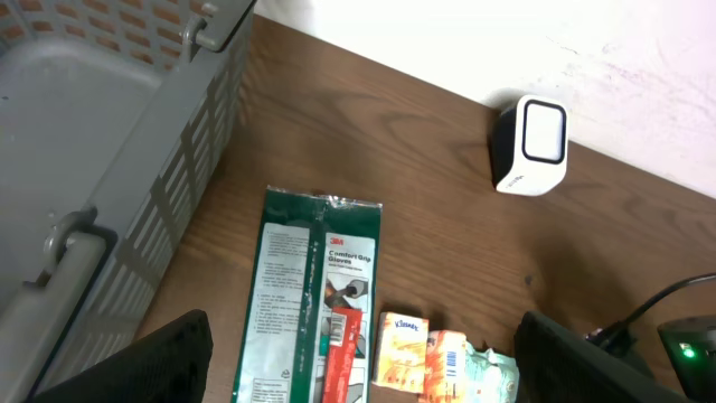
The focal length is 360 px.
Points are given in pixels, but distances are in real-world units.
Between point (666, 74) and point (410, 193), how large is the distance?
0.373 metres

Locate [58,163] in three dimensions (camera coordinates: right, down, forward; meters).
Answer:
(-0.300, -0.038, 0.356)

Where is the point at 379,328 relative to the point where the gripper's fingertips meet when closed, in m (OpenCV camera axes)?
(0.022, 0.104, 0.301)

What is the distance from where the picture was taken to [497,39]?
481mm

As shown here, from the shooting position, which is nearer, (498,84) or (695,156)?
(498,84)

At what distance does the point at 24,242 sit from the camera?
1.064ft

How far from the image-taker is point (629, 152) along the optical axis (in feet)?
2.042

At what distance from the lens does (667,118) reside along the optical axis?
539 mm

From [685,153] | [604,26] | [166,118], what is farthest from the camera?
[685,153]

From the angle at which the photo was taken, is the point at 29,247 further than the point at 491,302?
No

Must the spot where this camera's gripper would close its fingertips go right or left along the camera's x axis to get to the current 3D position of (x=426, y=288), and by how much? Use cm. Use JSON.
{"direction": "right", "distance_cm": 8.2}

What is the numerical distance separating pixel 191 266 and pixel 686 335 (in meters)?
0.433

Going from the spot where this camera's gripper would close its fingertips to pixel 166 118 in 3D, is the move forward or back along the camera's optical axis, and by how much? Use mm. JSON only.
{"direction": "forward", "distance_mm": 102}

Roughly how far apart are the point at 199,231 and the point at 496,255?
14.77 inches

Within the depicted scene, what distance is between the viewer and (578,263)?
53.2 centimetres

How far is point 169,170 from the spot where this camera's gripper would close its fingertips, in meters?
0.163

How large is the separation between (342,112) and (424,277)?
0.247m

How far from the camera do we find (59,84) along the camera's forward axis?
0.384 metres

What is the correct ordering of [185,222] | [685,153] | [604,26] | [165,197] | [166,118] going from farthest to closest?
[685,153] → [604,26] → [185,222] → [165,197] → [166,118]

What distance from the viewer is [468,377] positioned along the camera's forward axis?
1.291ft

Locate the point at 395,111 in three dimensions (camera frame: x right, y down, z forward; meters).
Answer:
(0.051, -0.133, 0.532)

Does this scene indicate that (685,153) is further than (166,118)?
Yes

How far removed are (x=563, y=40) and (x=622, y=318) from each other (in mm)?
397

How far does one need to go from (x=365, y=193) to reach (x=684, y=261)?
1.836 feet

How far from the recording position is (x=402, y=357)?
377 mm

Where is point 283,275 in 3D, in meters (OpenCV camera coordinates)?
(-0.083, 0.080, 0.393)

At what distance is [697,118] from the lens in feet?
1.732
